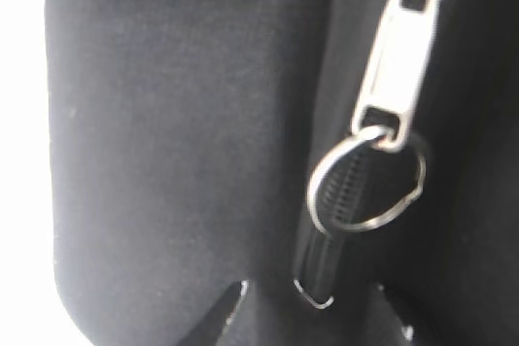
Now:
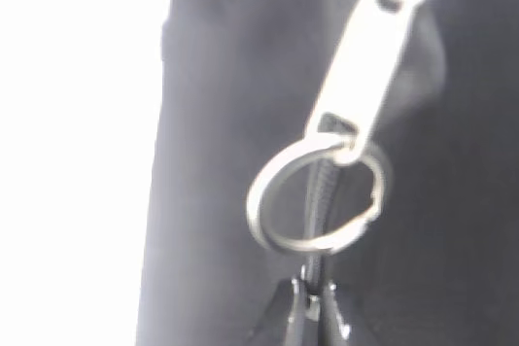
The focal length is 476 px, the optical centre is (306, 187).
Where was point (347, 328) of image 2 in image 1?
on the gripper
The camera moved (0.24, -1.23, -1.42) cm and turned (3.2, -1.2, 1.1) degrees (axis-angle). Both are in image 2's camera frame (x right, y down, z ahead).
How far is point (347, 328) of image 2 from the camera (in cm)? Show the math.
Match in image 1: it moves with the camera, so can't triangulate
Depth ≈ 9.2 cm
